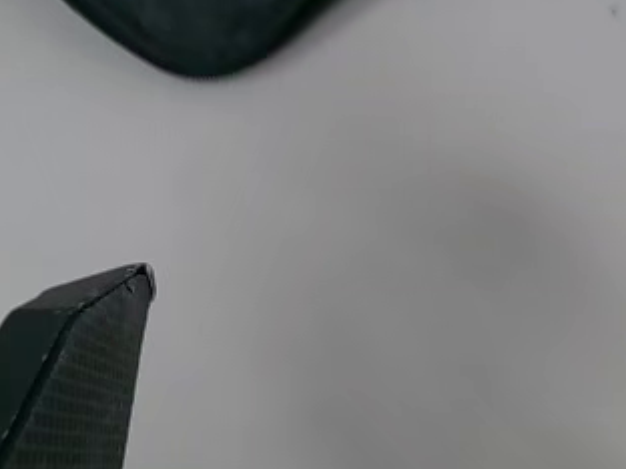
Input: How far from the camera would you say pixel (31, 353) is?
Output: Around 7.4 cm.
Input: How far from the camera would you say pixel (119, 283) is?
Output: Around 9.2 cm.
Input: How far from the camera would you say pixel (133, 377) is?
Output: Around 9.8 cm.
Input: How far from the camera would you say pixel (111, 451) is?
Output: Around 8.9 cm.
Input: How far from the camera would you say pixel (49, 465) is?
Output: Around 7.1 cm.
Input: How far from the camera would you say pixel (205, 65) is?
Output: Around 26.7 cm.
